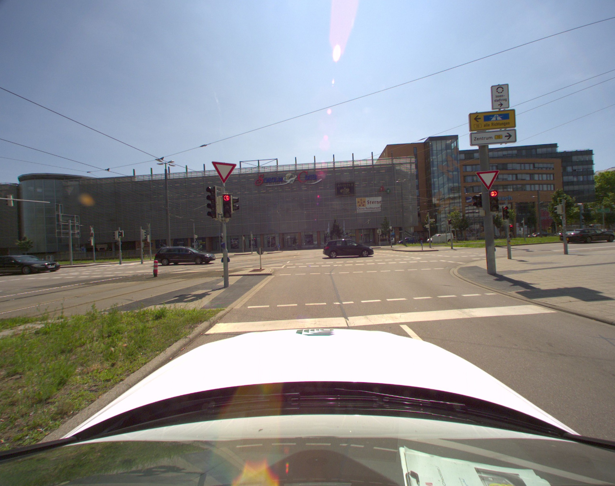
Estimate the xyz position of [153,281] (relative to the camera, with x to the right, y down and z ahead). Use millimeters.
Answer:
(-7104, 1753, 10345)

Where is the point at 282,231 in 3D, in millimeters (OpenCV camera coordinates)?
(-8185, -2802, 64305)

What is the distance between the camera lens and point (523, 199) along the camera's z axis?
6811cm

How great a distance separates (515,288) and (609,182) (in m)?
118

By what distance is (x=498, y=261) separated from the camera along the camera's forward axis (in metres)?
12.9

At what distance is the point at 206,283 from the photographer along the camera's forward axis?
897 cm

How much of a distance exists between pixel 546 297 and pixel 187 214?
73739 millimetres

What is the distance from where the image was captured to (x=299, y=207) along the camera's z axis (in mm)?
64235

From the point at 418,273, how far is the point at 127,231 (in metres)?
81.0

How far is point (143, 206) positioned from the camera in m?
66.7

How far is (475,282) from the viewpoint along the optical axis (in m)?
7.70

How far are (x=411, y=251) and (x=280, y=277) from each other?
1784 centimetres

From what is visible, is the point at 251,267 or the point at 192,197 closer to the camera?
the point at 251,267

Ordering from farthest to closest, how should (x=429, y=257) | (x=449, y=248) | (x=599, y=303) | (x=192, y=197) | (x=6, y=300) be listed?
(x=192, y=197)
(x=449, y=248)
(x=429, y=257)
(x=6, y=300)
(x=599, y=303)

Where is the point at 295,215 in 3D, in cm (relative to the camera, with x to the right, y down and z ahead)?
(-460, -717, 6426)

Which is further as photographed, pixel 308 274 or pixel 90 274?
pixel 90 274

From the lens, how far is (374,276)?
971 centimetres

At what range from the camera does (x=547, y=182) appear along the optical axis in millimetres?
69475

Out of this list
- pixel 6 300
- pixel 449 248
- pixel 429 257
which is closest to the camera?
pixel 6 300

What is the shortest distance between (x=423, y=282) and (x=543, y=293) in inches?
114

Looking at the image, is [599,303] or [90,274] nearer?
[599,303]

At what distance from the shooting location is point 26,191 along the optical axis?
6780 centimetres

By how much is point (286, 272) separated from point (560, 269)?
36.2 feet
